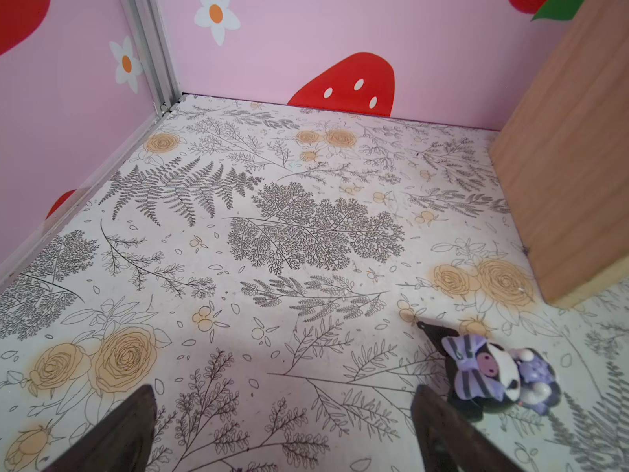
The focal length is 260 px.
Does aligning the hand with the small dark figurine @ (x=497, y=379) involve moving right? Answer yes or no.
Yes.
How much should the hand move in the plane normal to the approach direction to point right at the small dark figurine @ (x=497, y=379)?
11.0 cm right, 2.8 cm down.
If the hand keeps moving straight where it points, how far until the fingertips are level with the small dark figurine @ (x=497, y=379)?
3.0 cm.
